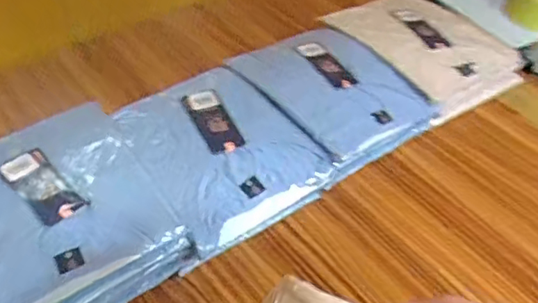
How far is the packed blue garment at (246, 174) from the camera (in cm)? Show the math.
Opposite edges: (176, 213), (322, 150)
Actual size ≈ 20.1 cm
Apparent size = √((322 - 176)² + (213 - 150)²) = 159 px
Focal length ≈ 550 px
Distance = focal length · actual size / apparent size = 550 · 20.1 / 159 = 69.5 cm
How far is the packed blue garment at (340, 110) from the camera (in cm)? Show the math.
Opposite edges: (226, 61), (433, 112)
Actual size ≈ 31.5 cm
Apparent size = √((433 - 226)² + (112 - 61)²) = 213 px
Distance = focal length · actual size / apparent size = 550 · 31.5 / 213 = 81.3 cm
